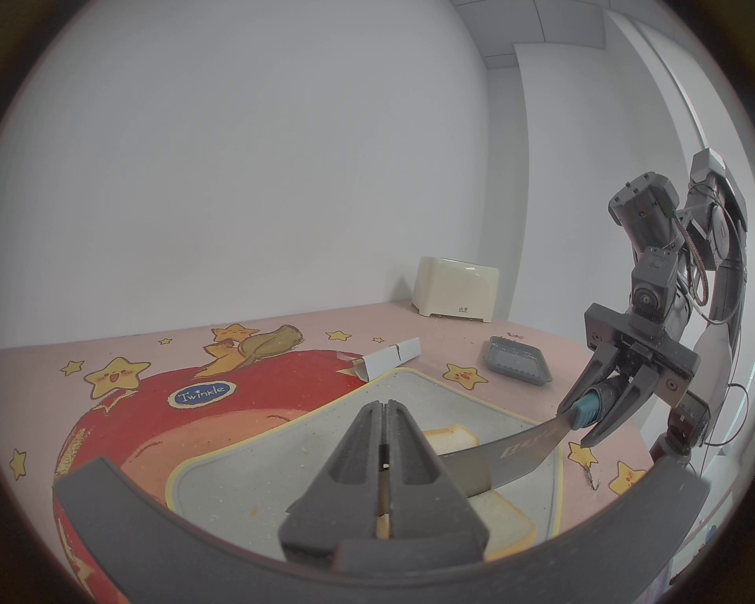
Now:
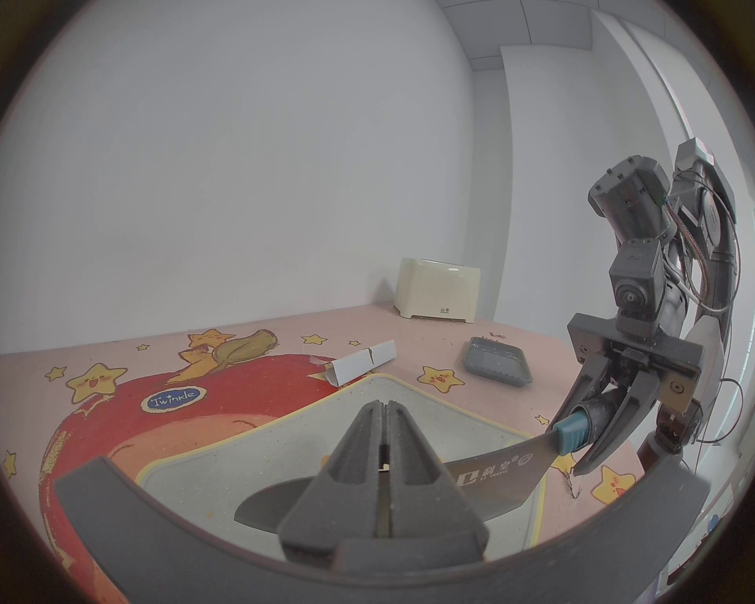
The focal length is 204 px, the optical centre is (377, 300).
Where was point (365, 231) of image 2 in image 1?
[385, 230]
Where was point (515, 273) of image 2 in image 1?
[530, 273]
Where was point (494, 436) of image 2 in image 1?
[519, 430]
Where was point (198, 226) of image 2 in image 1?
[224, 222]
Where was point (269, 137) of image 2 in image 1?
[292, 135]
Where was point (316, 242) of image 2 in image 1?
[338, 240]
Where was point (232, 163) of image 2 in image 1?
[256, 161]
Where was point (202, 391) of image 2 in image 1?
[231, 385]
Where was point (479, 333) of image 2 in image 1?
[497, 333]
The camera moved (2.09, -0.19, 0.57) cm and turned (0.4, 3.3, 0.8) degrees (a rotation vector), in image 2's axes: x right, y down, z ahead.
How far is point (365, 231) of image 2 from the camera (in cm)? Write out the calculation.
Match in image 1: (385, 230)
Lens distortion: small
Without the rotation = (385, 230) rotated by (-0.4, -3.3, -0.8) degrees = (372, 232)
Shift in x = 372 - 365 = 7 px, too small to triangulate
Depth by eye ≈ 55.9 cm
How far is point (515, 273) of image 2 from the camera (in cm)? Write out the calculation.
Match in image 1: (530, 273)
Lens distortion: too large to triangulate
Depth by eye ≈ 102.0 cm
